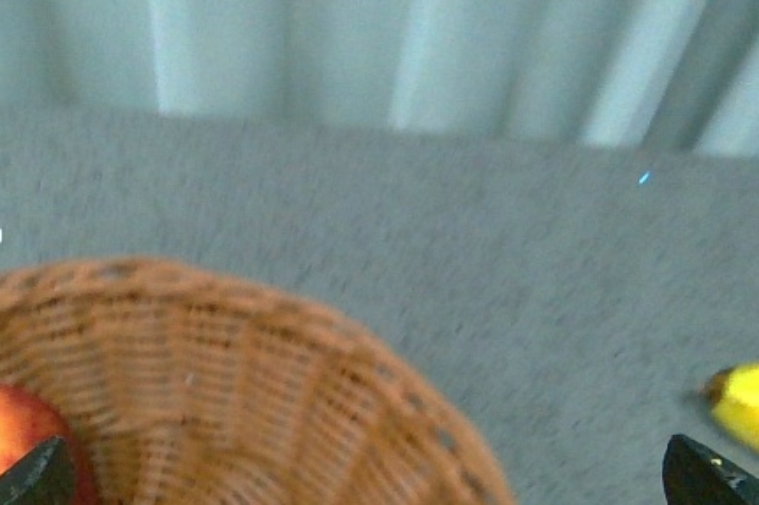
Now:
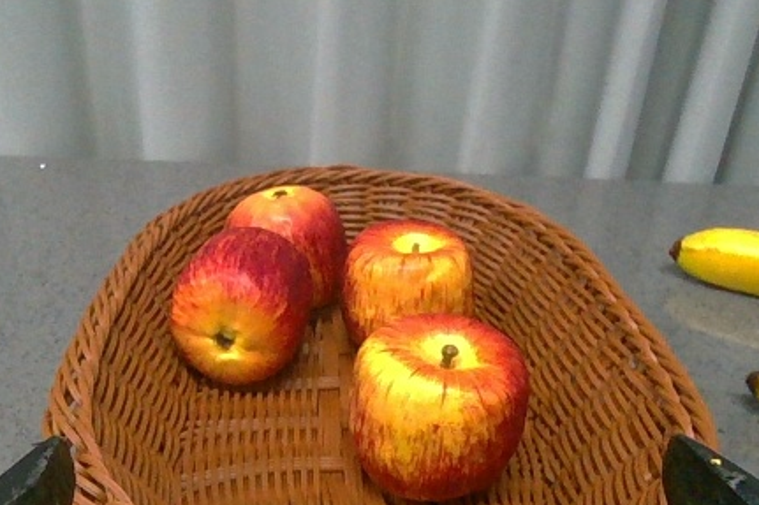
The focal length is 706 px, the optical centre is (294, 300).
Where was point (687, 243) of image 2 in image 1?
[737, 392]
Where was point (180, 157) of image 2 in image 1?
out of view
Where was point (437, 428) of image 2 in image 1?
out of view
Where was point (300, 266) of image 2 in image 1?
out of view
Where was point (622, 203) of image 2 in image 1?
[632, 210]
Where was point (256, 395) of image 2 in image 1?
out of view
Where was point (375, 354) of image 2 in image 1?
out of view
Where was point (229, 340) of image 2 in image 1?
out of view
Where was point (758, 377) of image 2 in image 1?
out of view
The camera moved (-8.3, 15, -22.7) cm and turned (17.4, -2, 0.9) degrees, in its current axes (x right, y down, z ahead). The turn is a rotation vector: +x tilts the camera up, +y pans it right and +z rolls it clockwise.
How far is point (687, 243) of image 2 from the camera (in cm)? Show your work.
In image 1: (737, 392)
Lens distortion: small
With the camera's turn undone = (737, 392) rotated by (-17.4, 2, -0.9) degrees = (819, 624)
Parallax in y = 624 - 243 = 381 px
Pixels from centre = 624 - 300 = 324 px
Depth = (focal length × move down - pixels from centre × move ahead) / parallax = (706 × 15 - 324 × (-22.7)) / 381 = (10590 - (-7354.8)) / 381 = 17944.8 / 381 = 47.1 cm
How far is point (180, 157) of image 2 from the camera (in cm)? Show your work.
In image 1: out of view, so can't triangulate
Depth by eye ≈ 68.3 cm
